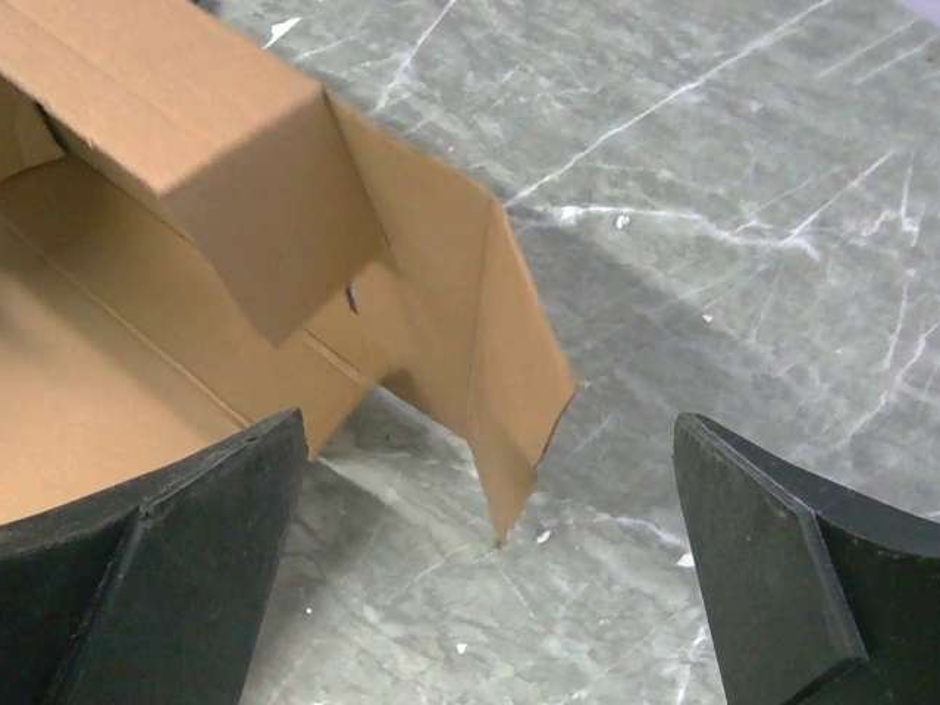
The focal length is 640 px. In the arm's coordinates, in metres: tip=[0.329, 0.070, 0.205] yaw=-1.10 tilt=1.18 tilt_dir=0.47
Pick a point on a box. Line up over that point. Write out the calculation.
Box: at (188, 285)
Going straight down, the gripper lands at: (504, 499)
Gap right in the image ≈ -0.183 m
Gap up in the image ≈ 0.118 m
Image right, in the arm's axes = (cos(yaw), sin(yaw)) = (cos(-1.10), sin(-1.10)) = (0.454, -0.891)
Image up, in the arm's axes = (-sin(yaw), cos(yaw)) = (0.891, 0.454)
Move = gap right × image right + gap up × image up = -0.183 × (0.454, -0.891) + 0.118 × (0.891, 0.454) = (0.022, 0.217) m
New position = tip + move = (0.329, 0.070) + (0.022, 0.217) = (0.351, 0.287) m
Distance to move = √(0.022² + 0.217²) = 0.218 m
Lined up to begin with (within 0.02 m)? 0.218 ≥ 0.02, so no
